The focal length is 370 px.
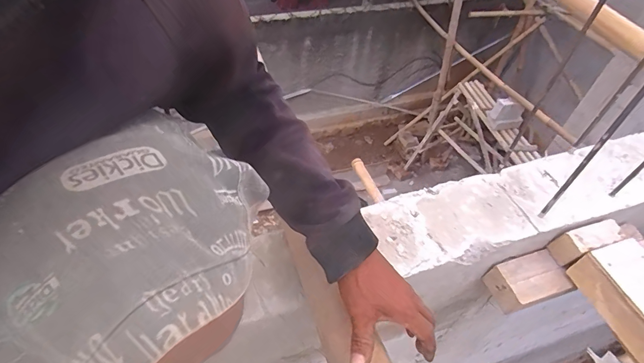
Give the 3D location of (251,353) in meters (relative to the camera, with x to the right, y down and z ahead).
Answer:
(-0.108, 0.262, 0.563)

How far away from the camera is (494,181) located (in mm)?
669

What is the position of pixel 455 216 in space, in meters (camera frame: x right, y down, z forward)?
(0.224, 0.059, 0.619)

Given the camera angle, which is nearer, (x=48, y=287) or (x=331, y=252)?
(x=48, y=287)

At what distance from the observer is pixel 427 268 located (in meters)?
0.557

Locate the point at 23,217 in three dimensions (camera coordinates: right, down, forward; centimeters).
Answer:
(-10.3, 1.2, 12.7)

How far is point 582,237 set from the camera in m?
0.604

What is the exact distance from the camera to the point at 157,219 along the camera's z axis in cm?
13.7

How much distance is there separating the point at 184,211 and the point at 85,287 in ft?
0.137

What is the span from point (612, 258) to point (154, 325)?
673mm

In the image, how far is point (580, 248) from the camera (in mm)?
589

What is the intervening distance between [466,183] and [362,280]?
37.2 centimetres

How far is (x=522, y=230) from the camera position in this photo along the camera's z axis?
59.9cm

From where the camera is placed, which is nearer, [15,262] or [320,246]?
[15,262]

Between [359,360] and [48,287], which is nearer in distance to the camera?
[48,287]

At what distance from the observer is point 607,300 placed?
55.5 centimetres

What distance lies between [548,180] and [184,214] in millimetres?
707

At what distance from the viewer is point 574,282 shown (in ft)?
1.970

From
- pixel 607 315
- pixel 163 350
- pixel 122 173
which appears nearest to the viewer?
pixel 163 350

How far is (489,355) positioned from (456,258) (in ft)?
3.916

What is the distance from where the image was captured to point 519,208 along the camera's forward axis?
0.631 m

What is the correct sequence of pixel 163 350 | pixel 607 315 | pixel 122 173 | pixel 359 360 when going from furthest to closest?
pixel 607 315 > pixel 359 360 > pixel 122 173 > pixel 163 350

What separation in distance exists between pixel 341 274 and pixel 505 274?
37.3cm
